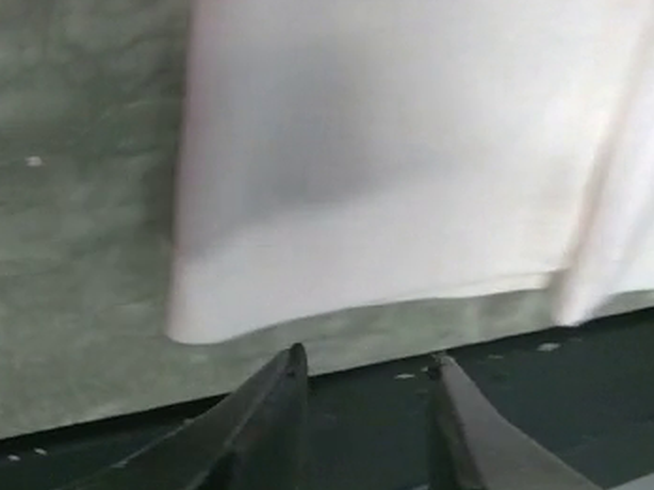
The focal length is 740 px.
Operator: Estimate, in the real 3D scene, the distance from the spot at x=489, y=270 to the spot at x=560, y=172. In metres, please. A rough figure will do. Leave out the unit.
Robot: 0.04
Operator: Which is nearest the camera out of the spot at x=270, y=468 and the spot at x=560, y=172?
Robot: spot at x=270, y=468
Operator: Check whether the distance from the camera to the spot at x=489, y=270 is below 0.1 meters. (Y/N)
Robot: N
Operator: Let me know the depth of the spot at x=200, y=293. In metres, please. A rough figure will do. Leave out the unit.
Robot: 0.19
Operator: I want to know how far the spot at x=349, y=59 is from the camera. In metres, please. A rough figure will do. Leave out the unit.
Robot: 0.18
Operator: Of the spot at x=61, y=440 and the spot at x=31, y=213, which one is farther from the camera?
Robot: spot at x=61, y=440
